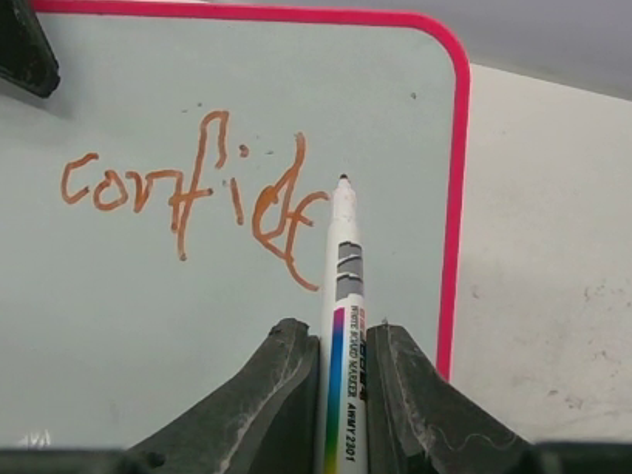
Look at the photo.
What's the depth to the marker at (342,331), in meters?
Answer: The marker at (342,331) sits about 0.145 m away.
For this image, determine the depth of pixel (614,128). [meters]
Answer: Looks like 0.579 m.
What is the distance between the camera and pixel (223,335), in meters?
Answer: Roughly 0.257 m.
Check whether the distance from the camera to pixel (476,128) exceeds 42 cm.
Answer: yep
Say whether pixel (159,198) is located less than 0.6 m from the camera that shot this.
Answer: yep
